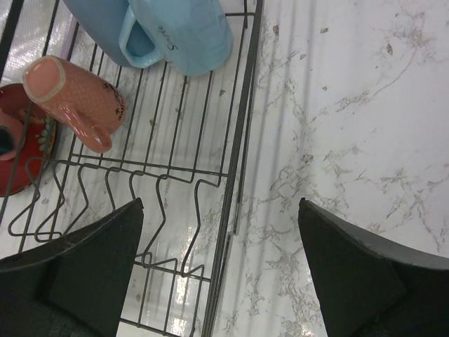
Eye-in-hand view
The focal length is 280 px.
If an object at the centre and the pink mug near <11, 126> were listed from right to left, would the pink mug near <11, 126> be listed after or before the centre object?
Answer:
After
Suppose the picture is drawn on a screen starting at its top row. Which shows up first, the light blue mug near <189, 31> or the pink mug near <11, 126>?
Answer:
The light blue mug
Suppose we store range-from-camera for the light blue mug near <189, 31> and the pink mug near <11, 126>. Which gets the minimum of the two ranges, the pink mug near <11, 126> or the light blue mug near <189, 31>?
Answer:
The light blue mug
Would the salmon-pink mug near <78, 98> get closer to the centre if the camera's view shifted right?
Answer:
No
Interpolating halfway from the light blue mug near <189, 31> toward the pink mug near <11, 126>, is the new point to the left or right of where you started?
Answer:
Left
